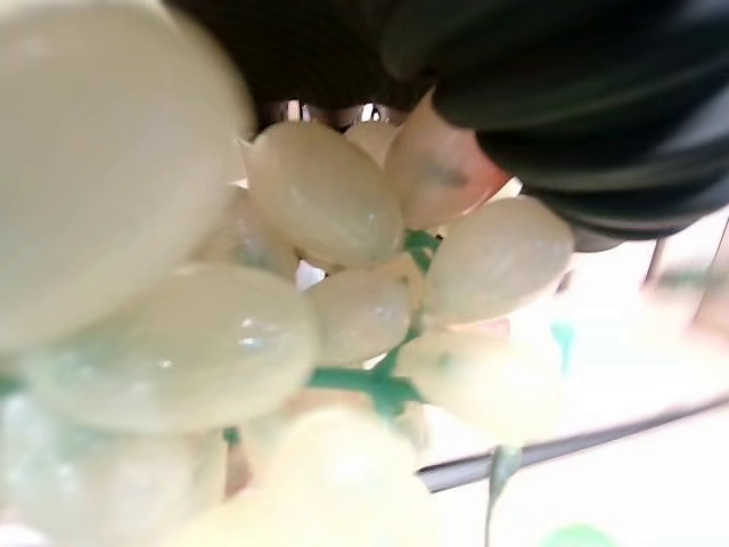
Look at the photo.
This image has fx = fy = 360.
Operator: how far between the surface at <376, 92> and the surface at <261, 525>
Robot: I get 9.6 centimeters.
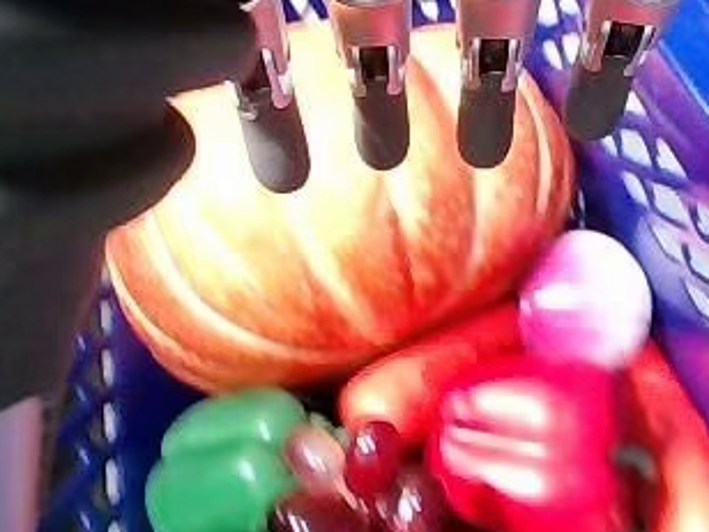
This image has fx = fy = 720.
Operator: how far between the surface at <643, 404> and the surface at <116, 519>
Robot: I get 21.2 centimeters.
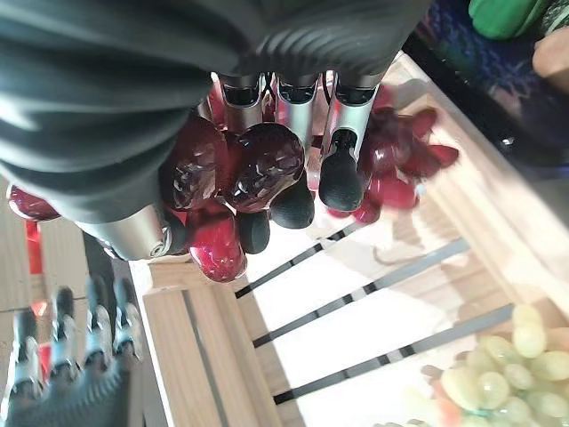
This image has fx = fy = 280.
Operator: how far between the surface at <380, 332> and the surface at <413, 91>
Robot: I get 25.8 centimeters.
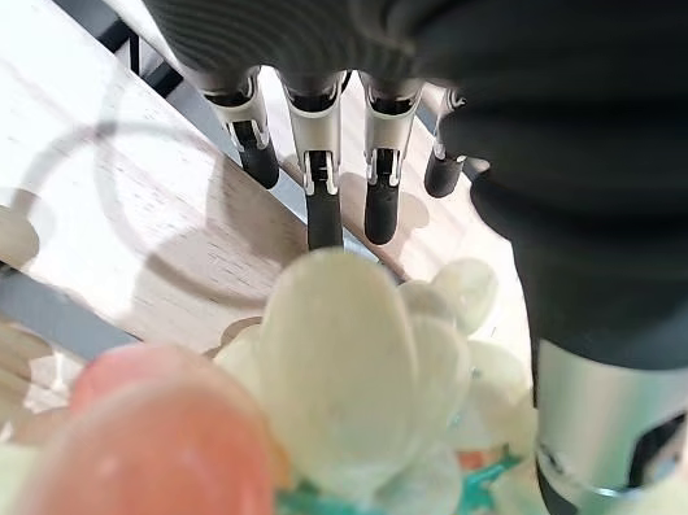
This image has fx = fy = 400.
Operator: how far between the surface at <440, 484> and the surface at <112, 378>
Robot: I get 7.7 centimeters.
